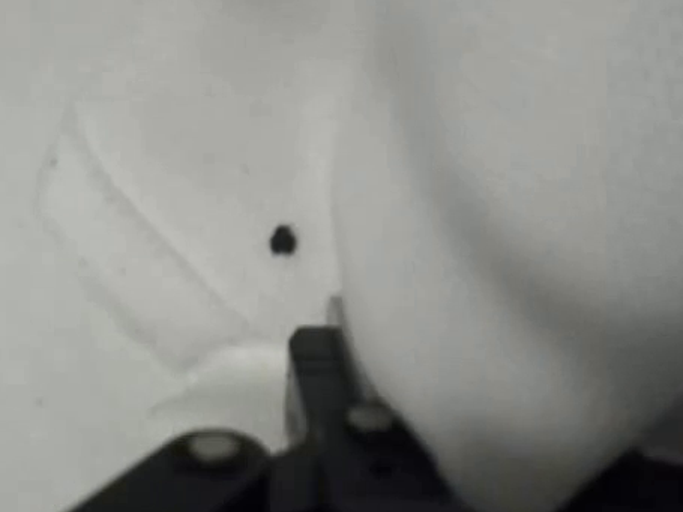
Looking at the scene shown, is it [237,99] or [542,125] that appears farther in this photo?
[237,99]

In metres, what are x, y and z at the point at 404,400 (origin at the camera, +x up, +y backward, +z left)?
(-0.017, -0.132, -0.007)

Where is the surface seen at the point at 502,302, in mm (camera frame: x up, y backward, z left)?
(-5, -128, -18)

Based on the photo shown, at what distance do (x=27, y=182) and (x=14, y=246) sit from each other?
0.01 meters

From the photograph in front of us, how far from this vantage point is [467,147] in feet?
0.42

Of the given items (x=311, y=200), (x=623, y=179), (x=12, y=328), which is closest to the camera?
(x=623, y=179)

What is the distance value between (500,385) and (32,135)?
0.11m

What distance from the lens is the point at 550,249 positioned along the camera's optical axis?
4.91 inches

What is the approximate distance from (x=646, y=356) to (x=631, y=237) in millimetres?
14

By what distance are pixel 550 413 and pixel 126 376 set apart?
0.10 metres

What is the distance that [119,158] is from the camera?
0.19 m

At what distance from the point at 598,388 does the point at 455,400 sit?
0.051 ft

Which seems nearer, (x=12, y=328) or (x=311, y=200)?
(x=311, y=200)

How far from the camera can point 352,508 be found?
0.11 m

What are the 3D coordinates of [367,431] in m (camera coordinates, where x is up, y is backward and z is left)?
(-0.020, -0.125, -0.003)

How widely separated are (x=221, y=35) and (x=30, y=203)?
0.06 m

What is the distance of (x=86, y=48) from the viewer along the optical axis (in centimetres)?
19.5

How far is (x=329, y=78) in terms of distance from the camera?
169mm

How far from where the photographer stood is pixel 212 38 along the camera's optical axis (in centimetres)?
17.9

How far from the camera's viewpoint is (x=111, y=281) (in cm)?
19.3

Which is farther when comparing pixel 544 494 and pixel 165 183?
pixel 165 183

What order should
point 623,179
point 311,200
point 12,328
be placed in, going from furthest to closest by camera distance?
point 12,328, point 311,200, point 623,179

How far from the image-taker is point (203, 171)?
18.3cm
